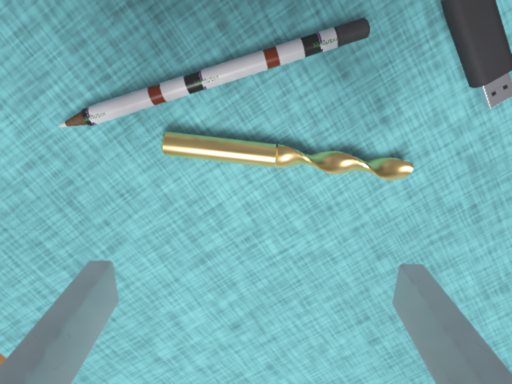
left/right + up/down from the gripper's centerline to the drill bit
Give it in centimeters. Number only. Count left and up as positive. (-1.0, 2.3)
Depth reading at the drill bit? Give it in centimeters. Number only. 15.8
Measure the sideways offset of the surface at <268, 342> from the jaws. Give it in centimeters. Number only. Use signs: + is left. -0.7
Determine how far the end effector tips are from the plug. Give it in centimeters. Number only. 13.4
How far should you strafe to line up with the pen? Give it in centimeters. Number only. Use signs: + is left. 1.4
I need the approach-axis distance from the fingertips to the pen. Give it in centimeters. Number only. 6.4
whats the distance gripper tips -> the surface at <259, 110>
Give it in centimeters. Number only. 8.4
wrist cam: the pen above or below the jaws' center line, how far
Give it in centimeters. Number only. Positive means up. 5.9
